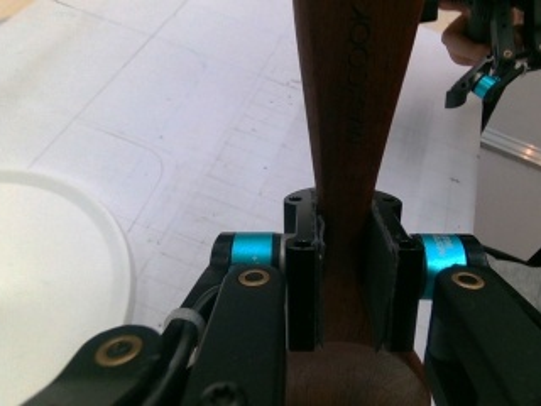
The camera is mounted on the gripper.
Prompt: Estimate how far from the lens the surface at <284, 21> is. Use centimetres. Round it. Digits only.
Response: 45

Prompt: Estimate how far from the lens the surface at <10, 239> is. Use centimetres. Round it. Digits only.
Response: 27

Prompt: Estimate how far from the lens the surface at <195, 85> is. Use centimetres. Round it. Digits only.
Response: 38

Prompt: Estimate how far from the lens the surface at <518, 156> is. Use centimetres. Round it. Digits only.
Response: 126

